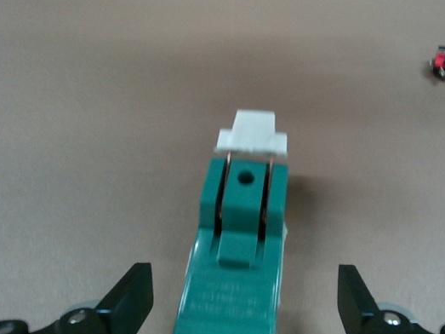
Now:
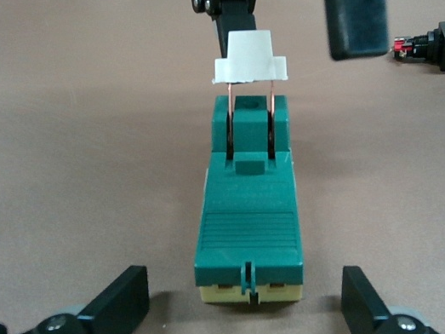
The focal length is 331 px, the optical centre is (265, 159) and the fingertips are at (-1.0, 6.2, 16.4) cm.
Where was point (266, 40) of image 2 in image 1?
[270, 120]
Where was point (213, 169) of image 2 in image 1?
[196, 253]
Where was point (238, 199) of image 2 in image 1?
[216, 302]
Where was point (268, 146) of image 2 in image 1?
[259, 226]
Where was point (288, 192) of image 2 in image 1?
[270, 296]
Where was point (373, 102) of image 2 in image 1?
[393, 139]
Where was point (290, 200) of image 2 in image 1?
[269, 307]
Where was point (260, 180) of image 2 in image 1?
[243, 278]
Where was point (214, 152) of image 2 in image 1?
[201, 228]
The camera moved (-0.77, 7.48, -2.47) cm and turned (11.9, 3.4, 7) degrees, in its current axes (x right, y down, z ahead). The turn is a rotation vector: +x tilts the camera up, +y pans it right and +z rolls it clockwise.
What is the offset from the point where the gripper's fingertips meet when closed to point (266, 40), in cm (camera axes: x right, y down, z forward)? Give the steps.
In image 1: (270, 120)
Lens distortion: small
Without the rotation = (270, 120) rotated by (-11.9, -3.4, -7) degrees = (250, 190)
Shift in y = 190 - 40 = 150 px
Pixels from centre = 190 - 159 = 31 px
Depth = (focal length × move down - pixels from centre × move ahead) / shift = (331 × 7.48 - 31 × (-2.47)) / 150 = (2475.88 - (-76.57)) / 150 = 2552.45 / 150 = 17.0 cm
Right of the camera = (x - centre x) × depth / focal length = (266 - 265) × 17.0 / 331 = 0.1 cm
Down from the camera = (y - centre y) × depth / focal length = (40 - 159) × 17.0 / 331 = -6.1 cm
From the fingertips = (right, down, depth) - fingertips = (0.1, -6.1, 17.0) - (-1.0, 6.2, 16.4) = (1.1, -12.3, 0.6) cm
If I closed now, would that point be between the fingertips? no
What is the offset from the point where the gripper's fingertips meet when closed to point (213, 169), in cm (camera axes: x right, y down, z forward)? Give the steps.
In image 1: (196, 253)
Lens distortion: small
Without the rotation = (196, 253) rotated by (-11.9, -3.4, -7) degrees = (186, 345)
Shift in y = 345 - 169 = 176 px
Pixels from centre = 345 - 159 = 186 px
Depth = (focal length × move down - pixels from centre × move ahead) / shift = (331 × 7.48 - 186 × (-2.47)) / 176 = (2475.88 - (-459.42)) / 176 = 2935.3 / 176 = 16.7 cm
Right of the camera = (x - centre x) × depth / focal length = (213 - 265) × 16.7 / 331 = -2.6 cm
Down from the camera = (y - centre y) × depth / focal length = (169 - 159) × 16.7 / 331 = 0.5 cm
From the fingertips = (right, down, depth) - fingertips = (-2.6, 0.5, 16.7) - (-1.0, 6.2, 16.4) = (-1.6, -5.7, 0.3) cm
If I closed now, would that point be between the fingertips? no
